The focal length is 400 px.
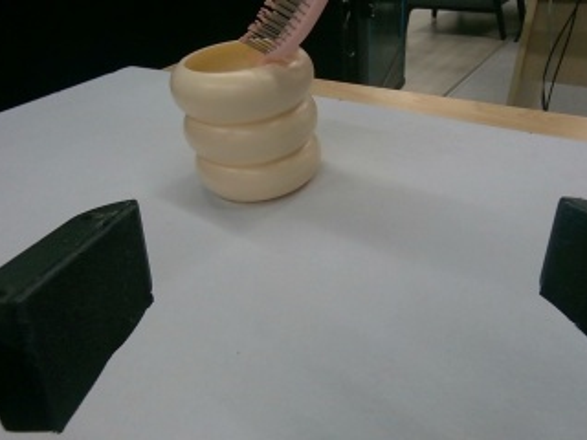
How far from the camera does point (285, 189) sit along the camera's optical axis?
1.003 feet

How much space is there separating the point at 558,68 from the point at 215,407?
1.492 meters

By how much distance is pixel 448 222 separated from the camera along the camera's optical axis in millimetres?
264

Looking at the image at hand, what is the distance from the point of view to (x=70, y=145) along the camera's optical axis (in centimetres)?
43.7

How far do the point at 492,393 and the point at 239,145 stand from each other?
209 millimetres

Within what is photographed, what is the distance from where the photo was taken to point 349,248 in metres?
0.257

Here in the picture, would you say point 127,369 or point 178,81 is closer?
point 127,369

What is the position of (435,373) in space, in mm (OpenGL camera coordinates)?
(67, -72, -183)

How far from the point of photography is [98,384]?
20.3 cm

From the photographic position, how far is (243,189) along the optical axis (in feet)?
0.988

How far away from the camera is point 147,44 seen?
4.407ft

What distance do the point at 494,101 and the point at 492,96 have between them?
80mm

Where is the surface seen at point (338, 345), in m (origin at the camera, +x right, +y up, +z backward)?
(0.023, -0.064, -0.202)

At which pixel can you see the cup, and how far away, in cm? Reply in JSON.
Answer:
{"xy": [244, 120], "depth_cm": 26.8}

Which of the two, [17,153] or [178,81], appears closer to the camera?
[178,81]

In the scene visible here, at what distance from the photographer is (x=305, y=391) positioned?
0.185 m

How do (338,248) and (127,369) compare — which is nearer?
(127,369)

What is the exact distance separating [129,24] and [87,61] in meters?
0.181
